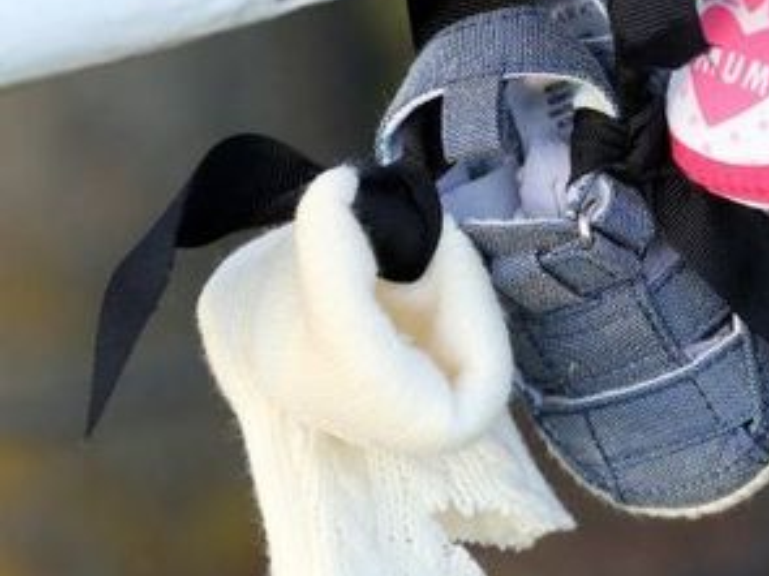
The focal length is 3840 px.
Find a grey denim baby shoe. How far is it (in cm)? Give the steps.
Position in the image: (593, 267)
Edge pixels: (462, 22), (718, 512)
Apparent size = sqrt((718 - 462)^2 + (512 - 22)^2) = 553 px
True size ≈ 10.0 cm
Depth = focal length * true size / apparent size = 3840 * 10.0 / 553 = 69.4 cm
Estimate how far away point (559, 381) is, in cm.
70.0
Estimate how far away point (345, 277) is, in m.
0.632
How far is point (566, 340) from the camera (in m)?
0.692
